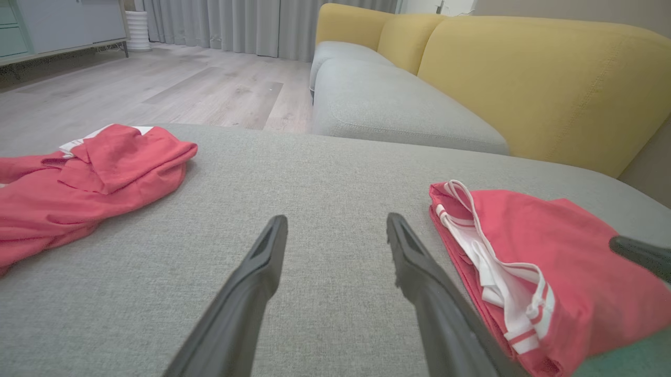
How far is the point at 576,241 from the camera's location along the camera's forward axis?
0.797 feet

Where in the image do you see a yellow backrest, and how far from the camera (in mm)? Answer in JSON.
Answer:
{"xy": [523, 78], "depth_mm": 774}

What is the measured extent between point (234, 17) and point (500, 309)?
4043 mm

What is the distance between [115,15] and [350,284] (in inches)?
125.45

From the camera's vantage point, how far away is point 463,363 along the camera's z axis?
0.168 feet

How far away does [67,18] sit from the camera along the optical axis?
1.640m

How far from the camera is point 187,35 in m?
3.221

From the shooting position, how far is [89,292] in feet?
0.580

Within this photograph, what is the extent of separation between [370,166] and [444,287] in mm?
311

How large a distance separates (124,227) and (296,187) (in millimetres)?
169

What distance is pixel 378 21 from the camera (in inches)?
98.08

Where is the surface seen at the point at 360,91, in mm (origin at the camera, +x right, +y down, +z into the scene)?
(85, -357, 843)

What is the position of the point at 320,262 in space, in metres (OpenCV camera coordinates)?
(-0.013, 0.055, 0.224)

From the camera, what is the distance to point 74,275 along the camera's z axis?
185 mm

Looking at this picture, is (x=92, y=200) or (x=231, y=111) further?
(x=231, y=111)

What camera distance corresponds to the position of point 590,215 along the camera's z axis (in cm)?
26.6

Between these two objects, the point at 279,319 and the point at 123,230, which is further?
the point at 123,230

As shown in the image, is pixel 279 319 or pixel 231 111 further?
pixel 231 111
